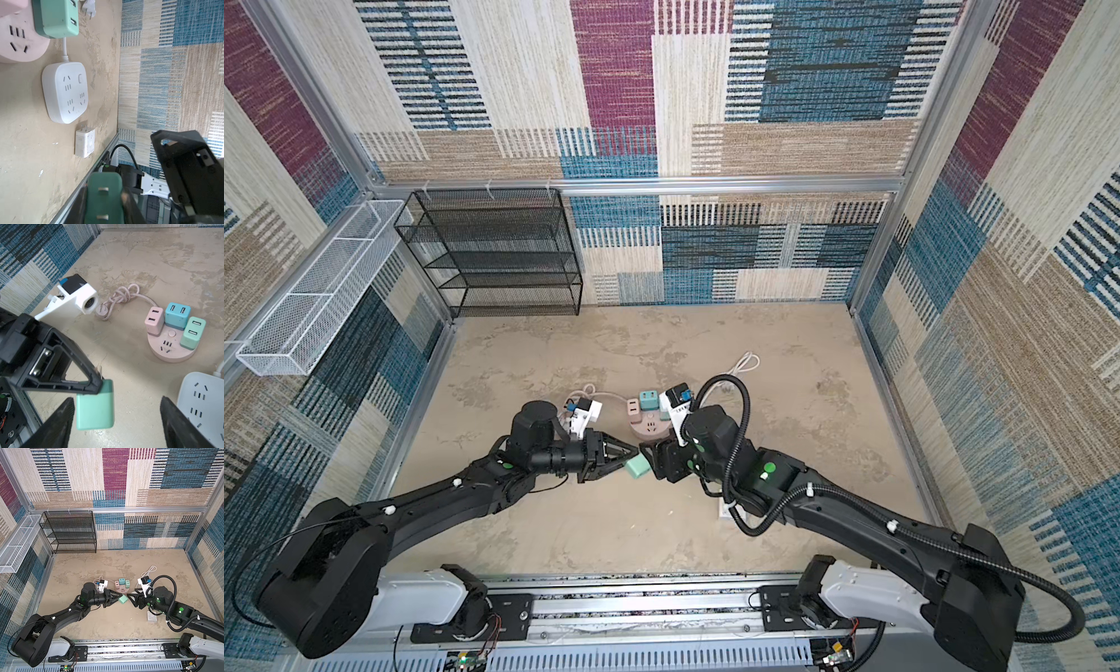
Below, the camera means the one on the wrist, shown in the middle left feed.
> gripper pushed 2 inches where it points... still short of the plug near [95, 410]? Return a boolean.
False
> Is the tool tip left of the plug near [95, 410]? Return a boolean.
False
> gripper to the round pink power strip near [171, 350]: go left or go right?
right
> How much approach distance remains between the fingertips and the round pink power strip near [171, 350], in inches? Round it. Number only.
6
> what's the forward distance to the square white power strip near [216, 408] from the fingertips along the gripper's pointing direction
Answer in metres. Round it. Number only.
0.06
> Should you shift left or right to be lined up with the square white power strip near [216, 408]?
right
